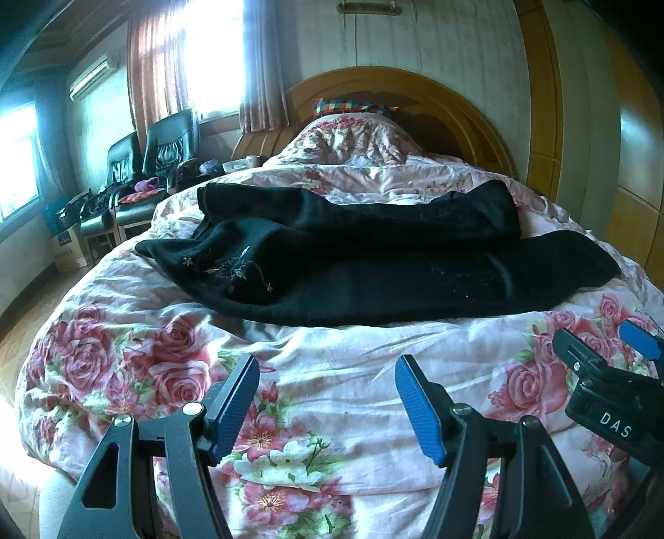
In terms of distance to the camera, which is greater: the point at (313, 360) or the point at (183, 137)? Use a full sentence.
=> Of the point at (313, 360) and the point at (183, 137), the more remote from the camera is the point at (183, 137).
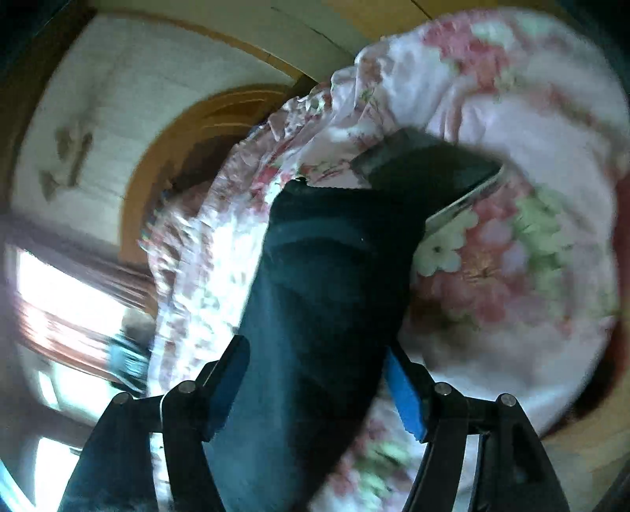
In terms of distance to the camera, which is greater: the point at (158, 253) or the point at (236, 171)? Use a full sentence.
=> Of the point at (158, 253) and the point at (236, 171), the more remote from the camera is the point at (158, 253).
